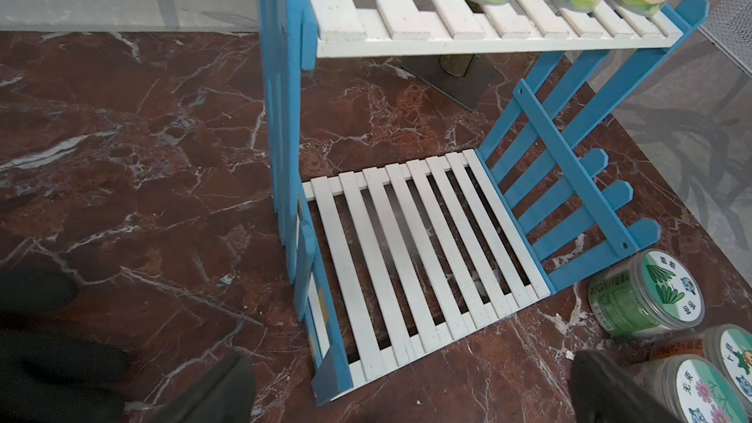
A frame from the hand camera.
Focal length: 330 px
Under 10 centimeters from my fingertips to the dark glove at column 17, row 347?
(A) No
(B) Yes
A
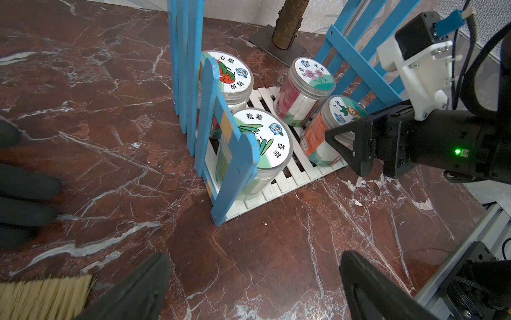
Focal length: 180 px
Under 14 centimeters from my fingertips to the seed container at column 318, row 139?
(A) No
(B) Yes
A
